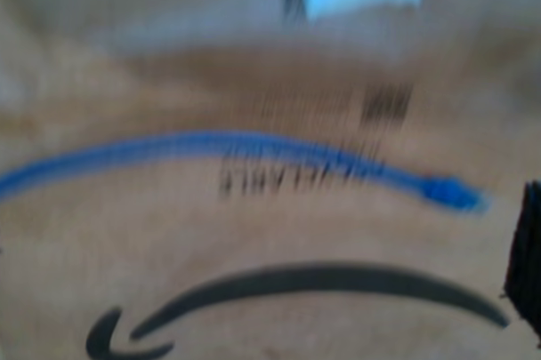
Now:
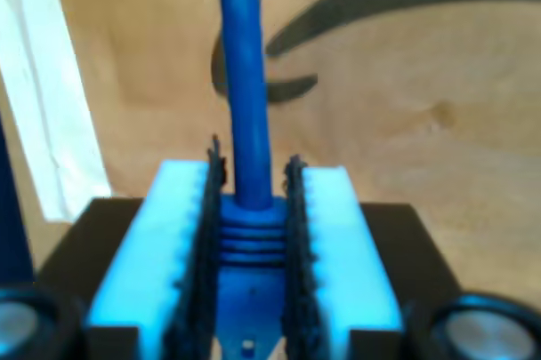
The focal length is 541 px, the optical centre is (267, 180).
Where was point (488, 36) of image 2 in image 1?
[293, 308]
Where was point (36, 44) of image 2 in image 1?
out of view
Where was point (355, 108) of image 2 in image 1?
[206, 359]
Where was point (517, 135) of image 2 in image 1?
out of view
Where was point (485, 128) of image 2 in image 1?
[300, 359]
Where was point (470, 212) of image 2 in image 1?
out of view
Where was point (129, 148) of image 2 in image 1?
out of view
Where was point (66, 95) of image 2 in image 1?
out of view
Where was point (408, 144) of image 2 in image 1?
out of view
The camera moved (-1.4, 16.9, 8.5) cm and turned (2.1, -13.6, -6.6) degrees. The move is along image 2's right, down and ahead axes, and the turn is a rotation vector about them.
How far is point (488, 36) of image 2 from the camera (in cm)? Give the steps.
Match in image 1: (293, 308)
Lens distortion: small
With the camera's turn undone = (293, 308) rotated by (-2.1, 13.6, 6.6) degrees = (409, 344)
Shift in y = 344 - 36 = 308 px
Pixels from centre = 344 - 180 = 164 px
Depth = (focal length · move down - pixels from centre · move ahead) / shift = (541 · 16.9 - 164 · 8.5) / 308 = (9142.9 - 1394) / 308 = 7748.9 / 308 = 25.2 cm
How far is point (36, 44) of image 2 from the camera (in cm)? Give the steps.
Match in image 1: out of view, so can't triangulate
Depth by eye ≈ 28.3 cm
